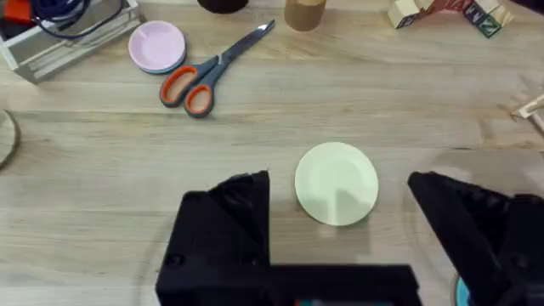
Q: does point [154, 144] exceed 55 cm in distance from the camera
A: No
Q: point [425, 226] further than 30 cm from cam
A: Yes
Q: distance camera the small pink dish near [157, 46]
A: About 45.4 cm
Q: is point [388, 22] more distant from the lens than point [353, 218]
A: Yes
Q: Is distance camera to point [167, 189] smaller than 98 cm?
A: Yes
Q: Give me the range from the camera to point [325, 251].
A: About 40.9 cm
